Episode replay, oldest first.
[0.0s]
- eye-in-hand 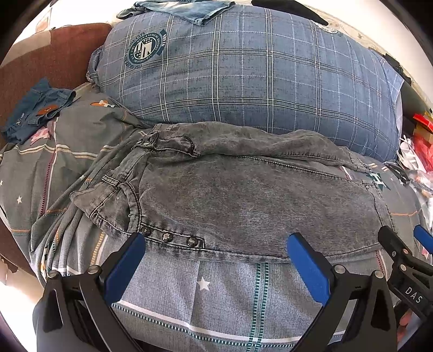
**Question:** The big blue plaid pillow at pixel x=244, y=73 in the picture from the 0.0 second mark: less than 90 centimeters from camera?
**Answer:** Yep

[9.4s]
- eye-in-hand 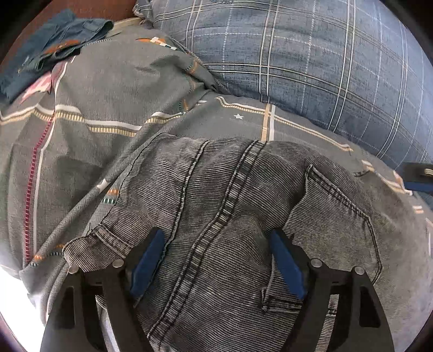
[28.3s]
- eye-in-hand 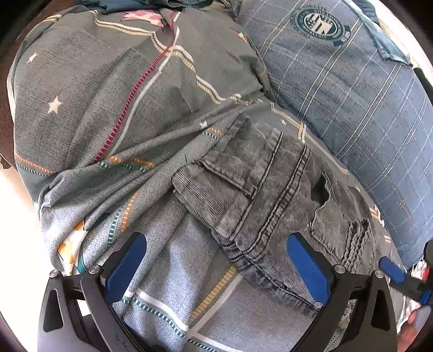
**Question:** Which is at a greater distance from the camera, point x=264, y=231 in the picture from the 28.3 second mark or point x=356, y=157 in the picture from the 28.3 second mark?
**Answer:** Point x=356, y=157 in the picture from the 28.3 second mark.

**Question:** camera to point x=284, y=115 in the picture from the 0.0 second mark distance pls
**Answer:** About 45.5 centimeters.

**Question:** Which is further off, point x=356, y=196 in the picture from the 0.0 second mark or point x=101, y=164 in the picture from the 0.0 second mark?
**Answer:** Point x=101, y=164 in the picture from the 0.0 second mark is further.

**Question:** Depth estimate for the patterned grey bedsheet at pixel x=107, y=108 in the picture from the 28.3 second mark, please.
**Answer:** About 11.6 centimeters.

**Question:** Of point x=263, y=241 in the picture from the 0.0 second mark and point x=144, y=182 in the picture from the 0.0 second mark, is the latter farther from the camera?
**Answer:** Yep

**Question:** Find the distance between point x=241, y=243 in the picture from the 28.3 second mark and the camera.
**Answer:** About 12.6 centimeters from the camera.

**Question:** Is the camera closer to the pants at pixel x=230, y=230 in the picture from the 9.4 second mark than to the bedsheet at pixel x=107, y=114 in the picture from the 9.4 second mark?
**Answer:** Yep

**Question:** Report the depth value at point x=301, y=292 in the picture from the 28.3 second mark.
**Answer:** Maybe 11.8 centimeters.

